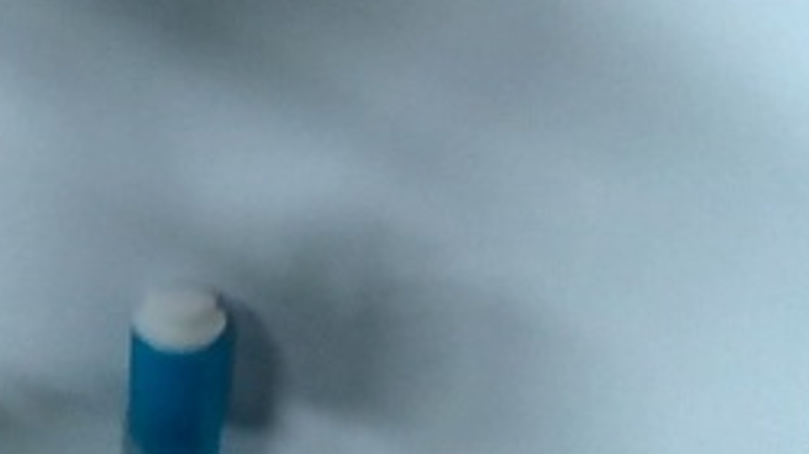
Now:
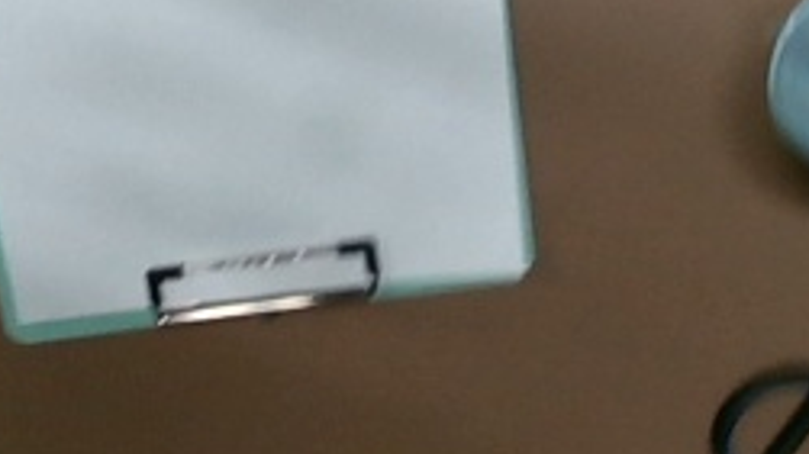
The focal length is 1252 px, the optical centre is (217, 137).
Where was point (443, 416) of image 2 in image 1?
out of view
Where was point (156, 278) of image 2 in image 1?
out of view
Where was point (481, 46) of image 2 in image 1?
out of view
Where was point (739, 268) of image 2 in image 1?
out of view
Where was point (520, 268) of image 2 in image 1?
out of view
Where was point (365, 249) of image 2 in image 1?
out of view
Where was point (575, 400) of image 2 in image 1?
out of view
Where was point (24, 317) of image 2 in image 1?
out of view
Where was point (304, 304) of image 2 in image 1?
out of view
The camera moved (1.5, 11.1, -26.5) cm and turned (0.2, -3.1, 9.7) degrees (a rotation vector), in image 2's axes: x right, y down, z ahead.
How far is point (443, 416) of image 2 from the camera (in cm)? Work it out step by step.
Match in image 1: out of view, so can't triangulate
Depth by eye ~ 53.1 cm
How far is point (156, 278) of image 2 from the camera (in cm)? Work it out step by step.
Match in image 1: out of view, so can't triangulate
Depth by eye ~ 51.4 cm
